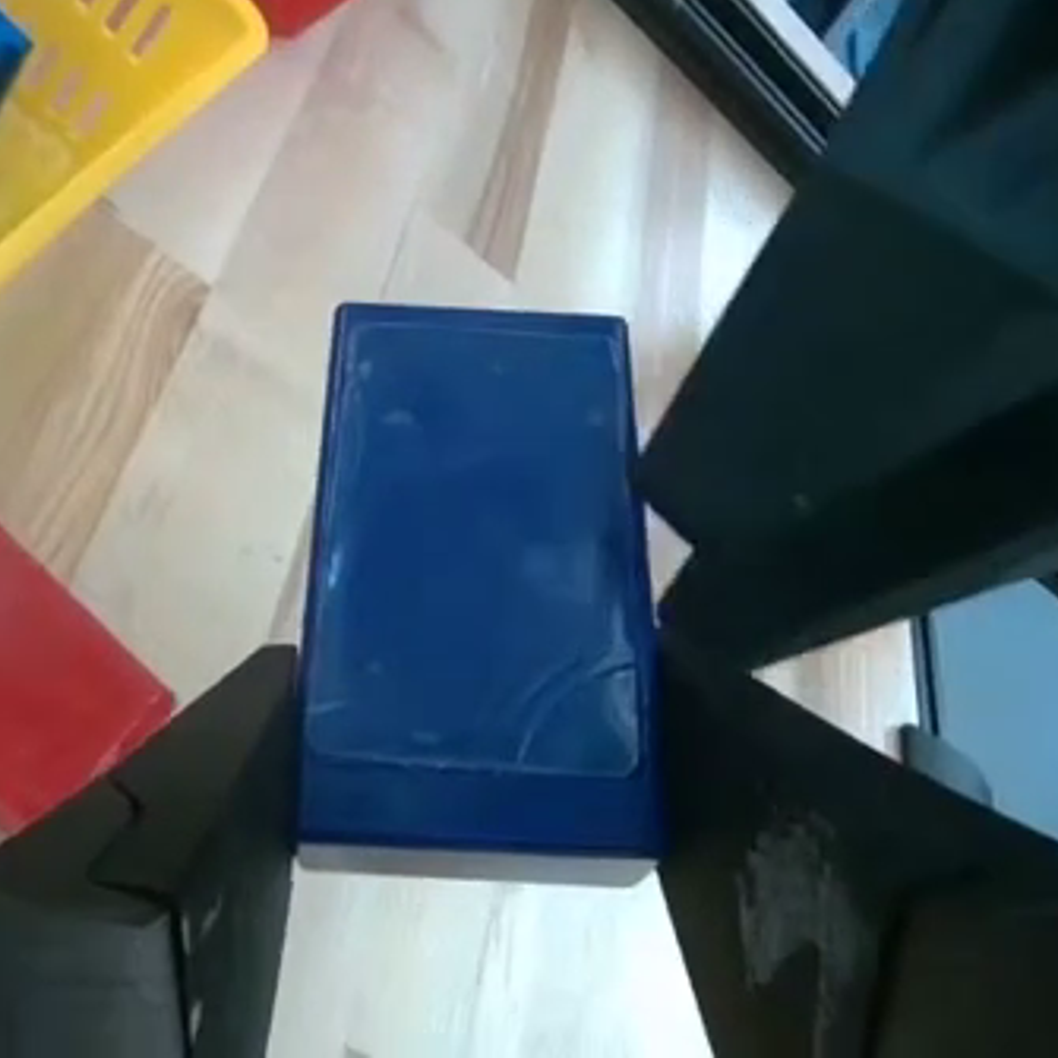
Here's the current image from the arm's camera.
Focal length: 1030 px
Question: Sharing only one half of the picture, left or right, which half would mostly show the yellow tray at pixel (143, 30)?
Answer: left

Question: Would the centre of the photo get closer to the yellow tray at pixel (143, 30) if the yellow tray at pixel (143, 30) were nudged slightly rightward?
Answer: yes

